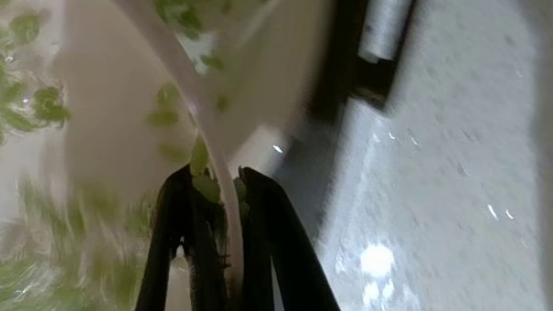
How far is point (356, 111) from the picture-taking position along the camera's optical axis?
1.101 feet

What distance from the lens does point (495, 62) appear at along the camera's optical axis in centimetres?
32.3

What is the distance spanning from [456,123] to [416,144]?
0.071 ft

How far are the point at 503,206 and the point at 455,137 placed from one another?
4.4 centimetres

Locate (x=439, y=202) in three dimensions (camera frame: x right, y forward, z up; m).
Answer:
(0.086, 0.339, -0.026)

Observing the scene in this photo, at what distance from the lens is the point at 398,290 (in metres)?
0.352

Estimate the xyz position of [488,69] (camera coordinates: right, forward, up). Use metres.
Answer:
(0.103, 0.324, 0.042)

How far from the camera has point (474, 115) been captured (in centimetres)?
32.9

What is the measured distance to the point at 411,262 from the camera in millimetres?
347

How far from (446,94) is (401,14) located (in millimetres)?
47

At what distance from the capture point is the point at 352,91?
0.334 m

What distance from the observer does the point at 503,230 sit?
0.337 meters

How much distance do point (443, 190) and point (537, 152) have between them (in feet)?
0.156

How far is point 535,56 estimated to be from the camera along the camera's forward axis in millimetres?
320

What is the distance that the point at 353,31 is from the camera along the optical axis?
0.328m

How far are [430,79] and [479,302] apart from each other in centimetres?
12.6

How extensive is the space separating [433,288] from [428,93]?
0.109 metres

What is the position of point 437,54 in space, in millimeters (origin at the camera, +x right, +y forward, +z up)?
(79, 325, 50)
